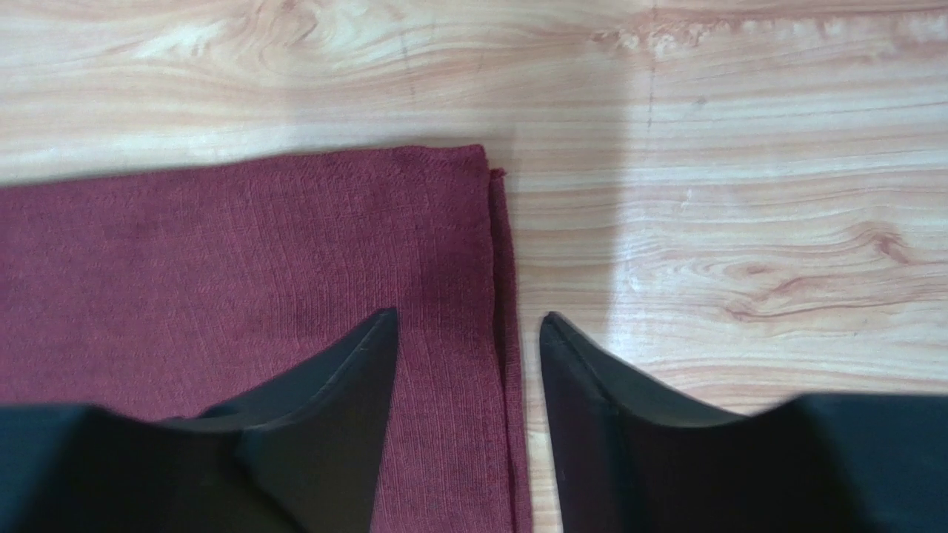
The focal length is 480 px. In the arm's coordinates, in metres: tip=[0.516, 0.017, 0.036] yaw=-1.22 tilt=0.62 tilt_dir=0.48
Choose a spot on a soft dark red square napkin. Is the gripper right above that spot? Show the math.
Soft dark red square napkin: pixel (192, 275)
Where the gripper would land: (470, 303)
Gap right in the image ≈ -0.101 m
Gap up in the image ≈ 0.008 m
Image right, in the arm's axes = (cos(yaw), sin(yaw)) = (cos(-1.22), sin(-1.22)) = (0.344, -0.939)
Image up, in the arm's axes = (-sin(yaw), cos(yaw)) = (0.939, 0.344)
Move = gap right × image right + gap up × image up = -0.101 × (0.344, -0.939) + 0.008 × (0.939, 0.344) = (-0.027, 0.098) m
Goal = tip + move = (0.516, 0.017) + (-0.027, 0.098) = (0.489, 0.115) m
Length of the move = √((-0.027)² + 0.098²) = 0.102 m
Lined up (within 0.02 m)? 0.102 ≥ 0.02, so no
